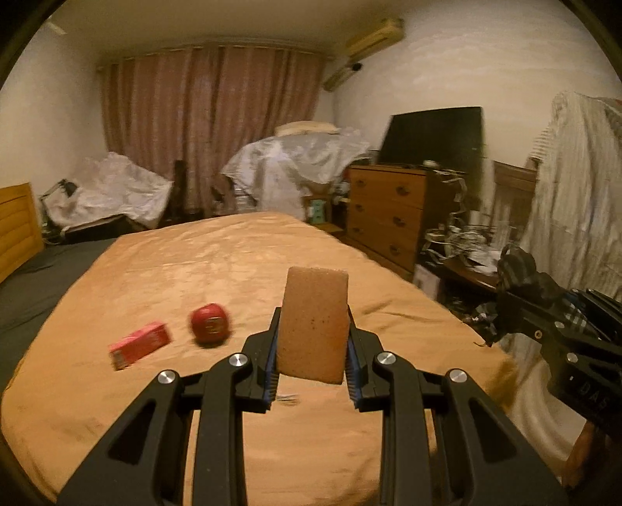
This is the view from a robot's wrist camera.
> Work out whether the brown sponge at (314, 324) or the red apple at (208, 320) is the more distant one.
red apple
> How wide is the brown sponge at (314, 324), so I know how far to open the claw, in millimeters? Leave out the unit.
28
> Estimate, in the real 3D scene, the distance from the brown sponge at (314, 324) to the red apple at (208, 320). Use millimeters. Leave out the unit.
332
